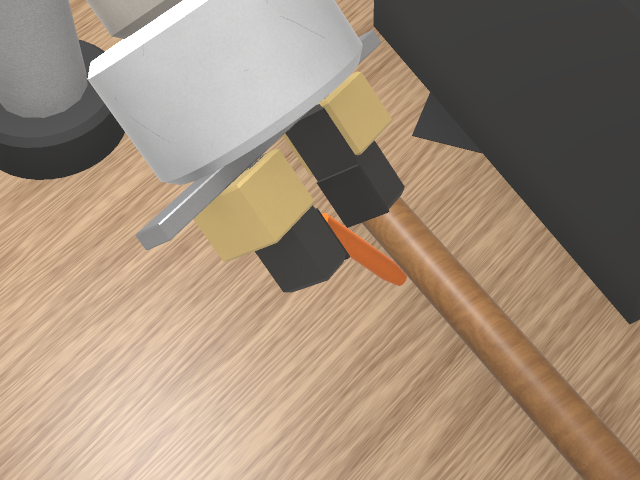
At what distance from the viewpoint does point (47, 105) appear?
2.086ft

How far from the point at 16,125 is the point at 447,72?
0.245m

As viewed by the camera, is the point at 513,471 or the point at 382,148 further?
the point at 382,148

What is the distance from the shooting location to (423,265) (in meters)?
0.590

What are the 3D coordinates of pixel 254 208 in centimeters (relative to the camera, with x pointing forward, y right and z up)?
(34.6, -2.0, 0.9)

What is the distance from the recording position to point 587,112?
0.548m

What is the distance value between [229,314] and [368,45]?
22.6cm

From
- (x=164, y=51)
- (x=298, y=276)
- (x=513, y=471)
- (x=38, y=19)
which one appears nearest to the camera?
(x=164, y=51)

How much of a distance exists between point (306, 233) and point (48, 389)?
262 millimetres

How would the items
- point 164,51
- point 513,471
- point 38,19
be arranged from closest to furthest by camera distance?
point 164,51 → point 513,471 → point 38,19

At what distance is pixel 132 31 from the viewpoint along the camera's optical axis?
0.353 metres

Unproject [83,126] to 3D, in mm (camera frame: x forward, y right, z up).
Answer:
(639, -131, 63)

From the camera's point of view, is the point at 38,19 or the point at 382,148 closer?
the point at 38,19

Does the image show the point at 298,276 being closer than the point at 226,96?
No

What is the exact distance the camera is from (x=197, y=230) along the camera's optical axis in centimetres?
63.6

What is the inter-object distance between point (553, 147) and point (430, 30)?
11.7 centimetres

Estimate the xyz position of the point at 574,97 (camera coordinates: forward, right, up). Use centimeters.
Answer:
(55.3, 12.2, 6.8)

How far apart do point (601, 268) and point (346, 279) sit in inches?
5.21

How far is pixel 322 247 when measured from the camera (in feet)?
1.200

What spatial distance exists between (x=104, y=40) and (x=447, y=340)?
30.3 cm

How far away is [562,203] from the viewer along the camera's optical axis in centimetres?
60.5

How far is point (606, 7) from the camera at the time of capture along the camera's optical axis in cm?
50.1

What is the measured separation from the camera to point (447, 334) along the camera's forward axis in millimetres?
591
